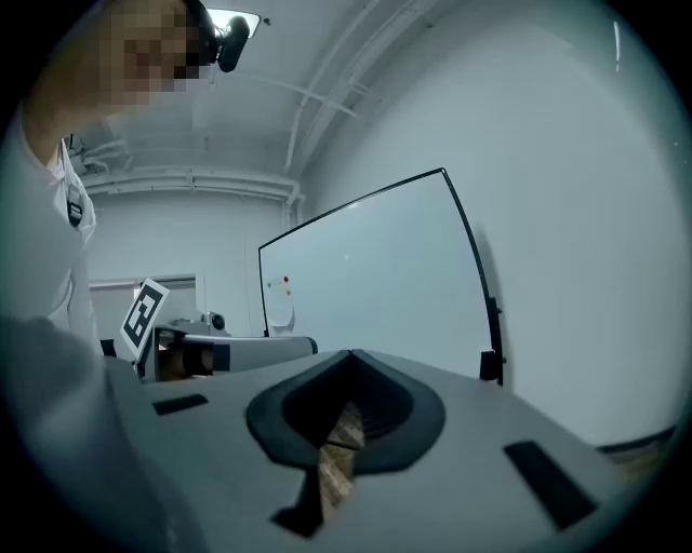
The point at x=231, y=293 has a depth from the camera of 1.6 m.
The depth of the point at x=242, y=146 is 1.7 m.
The distance between the camera and the point at x=482, y=223 comes out to 0.7 m.
Out of the point at x=241, y=259 and the point at x=385, y=169, closest to the camera is the point at x=385, y=169.
A straight line from the point at x=451, y=143 to the point at x=385, y=169 would be 0.6 m long.
